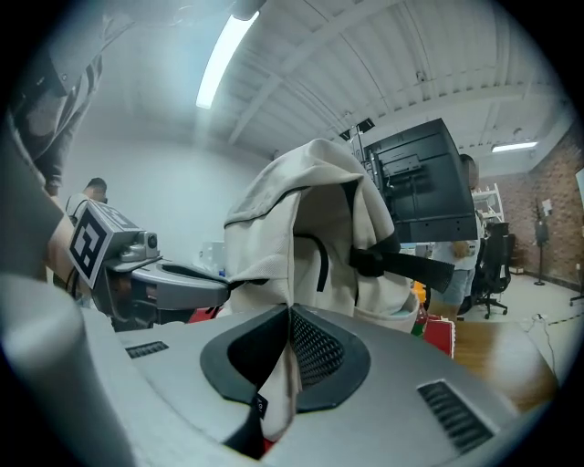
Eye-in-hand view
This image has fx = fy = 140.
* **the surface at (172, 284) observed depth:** 10 centimetres
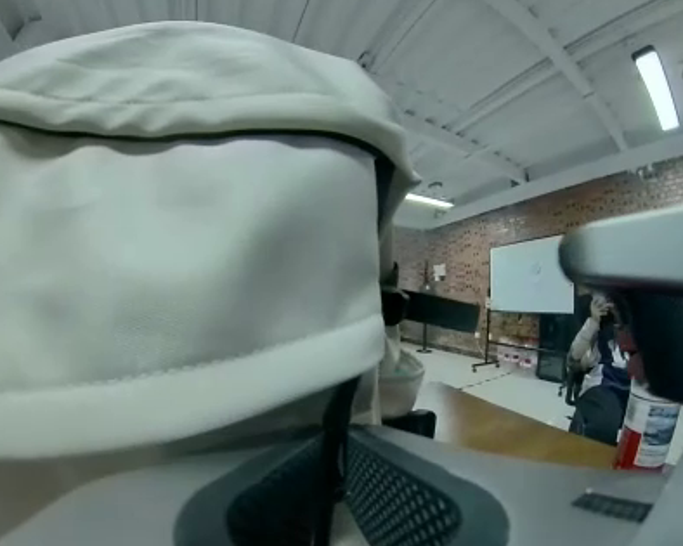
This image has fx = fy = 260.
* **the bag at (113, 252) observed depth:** 8 centimetres
